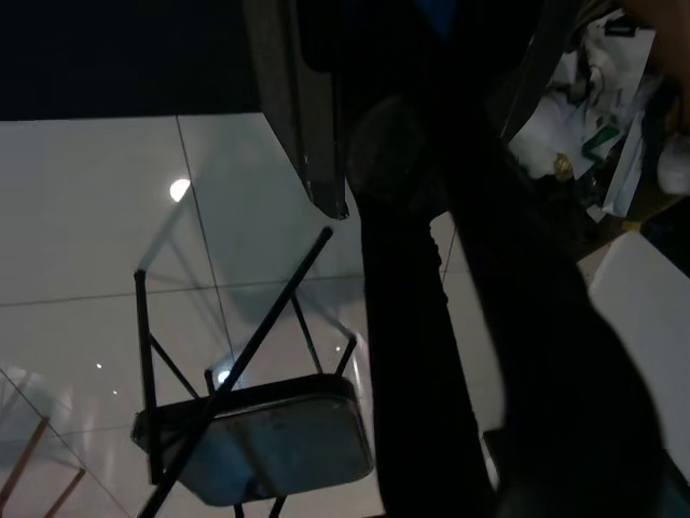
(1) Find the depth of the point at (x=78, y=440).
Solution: roughly 43.5 inches
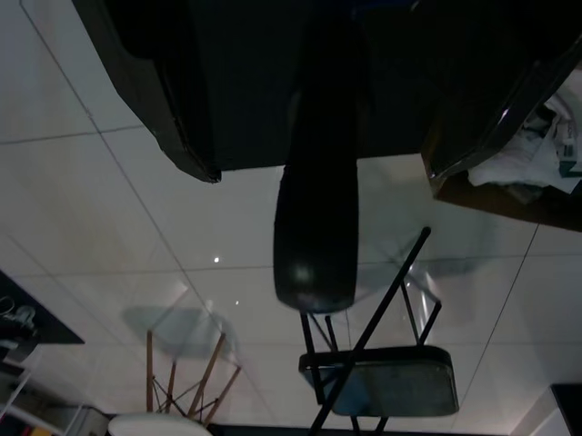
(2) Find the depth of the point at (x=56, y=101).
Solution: roughly 35.1 inches
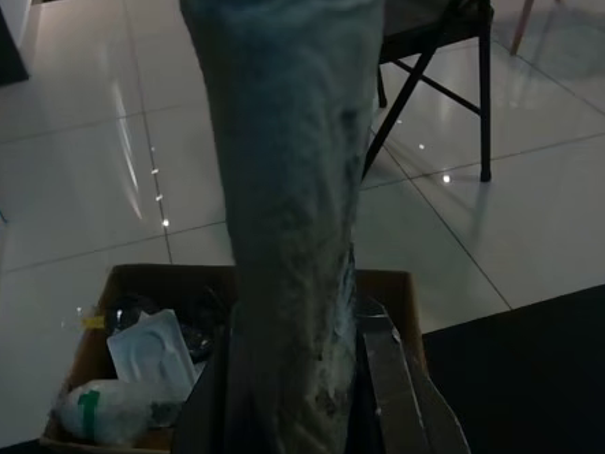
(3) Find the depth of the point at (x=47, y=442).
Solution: roughly 19.3 inches
